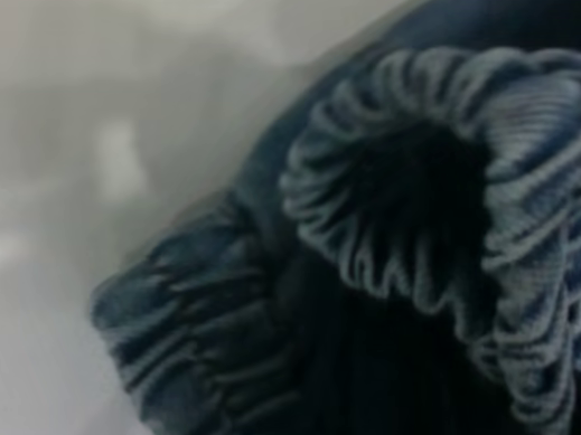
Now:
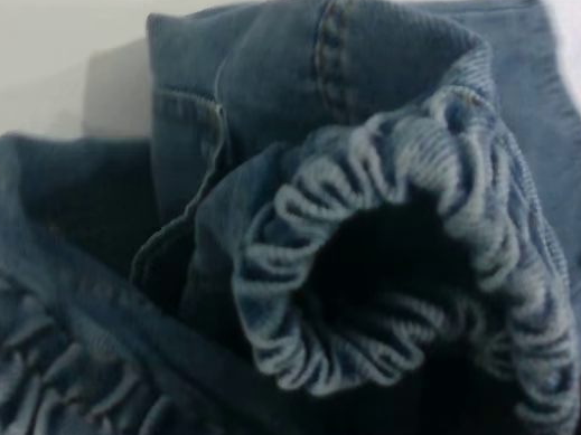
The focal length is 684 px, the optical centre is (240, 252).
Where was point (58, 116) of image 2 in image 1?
out of view
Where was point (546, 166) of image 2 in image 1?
out of view
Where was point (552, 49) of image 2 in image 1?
out of view
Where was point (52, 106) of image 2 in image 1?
out of view
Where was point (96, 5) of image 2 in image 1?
out of view
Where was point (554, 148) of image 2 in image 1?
out of view
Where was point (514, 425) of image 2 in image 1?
on the gripper
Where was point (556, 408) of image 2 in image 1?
on the gripper
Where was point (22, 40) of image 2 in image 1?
out of view
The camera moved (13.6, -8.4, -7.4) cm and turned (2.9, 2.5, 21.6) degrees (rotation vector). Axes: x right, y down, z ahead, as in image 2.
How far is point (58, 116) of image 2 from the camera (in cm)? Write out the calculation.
In image 1: out of view, so can't triangulate
Estimated depth ~ 30.5 cm
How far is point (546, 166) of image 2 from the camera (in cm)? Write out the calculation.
In image 1: out of view, so can't triangulate
Estimated depth ~ 42.1 cm
